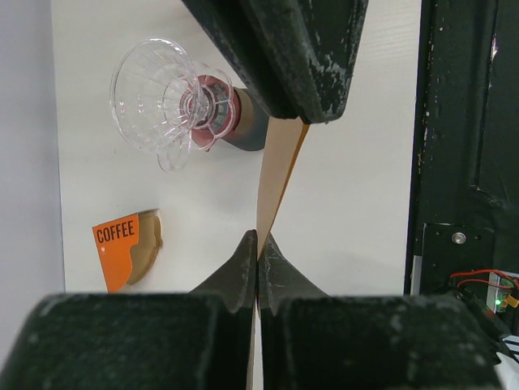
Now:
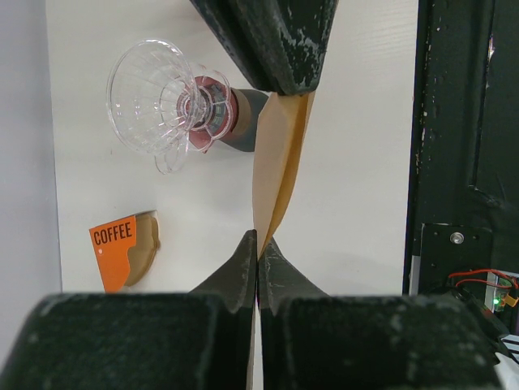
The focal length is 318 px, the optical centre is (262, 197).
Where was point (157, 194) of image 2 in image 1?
[160, 193]
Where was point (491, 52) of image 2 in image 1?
[494, 52]
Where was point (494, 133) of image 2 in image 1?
[496, 133]
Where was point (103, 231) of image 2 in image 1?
[106, 229]
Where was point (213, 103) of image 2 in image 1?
[216, 102]
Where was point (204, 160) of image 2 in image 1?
[207, 159]
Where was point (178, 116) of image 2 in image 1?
[181, 115]
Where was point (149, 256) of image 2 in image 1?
[151, 254]
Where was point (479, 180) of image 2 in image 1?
[481, 180]
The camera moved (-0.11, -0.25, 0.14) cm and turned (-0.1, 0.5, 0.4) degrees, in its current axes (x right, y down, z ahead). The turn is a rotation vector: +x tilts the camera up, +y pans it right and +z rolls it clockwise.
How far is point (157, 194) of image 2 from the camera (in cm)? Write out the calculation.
Match in image 1: (160, 193)
Lens distortion: small
Without the rotation = (160, 193) rotated by (0.1, -0.5, -0.4) degrees = (157, 193)
Parallax in y = 193 - 194 = -1 px, too small to triangulate
Depth: about 56.8 cm
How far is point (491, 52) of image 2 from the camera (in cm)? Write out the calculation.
Match in image 1: (494, 52)
Lens distortion: small
Without the rotation = (494, 52) rotated by (0.1, -0.5, -0.4) degrees = (489, 51)
Parallax in x = 489 - 491 = -2 px, too small to triangulate
Depth: about 34.4 cm
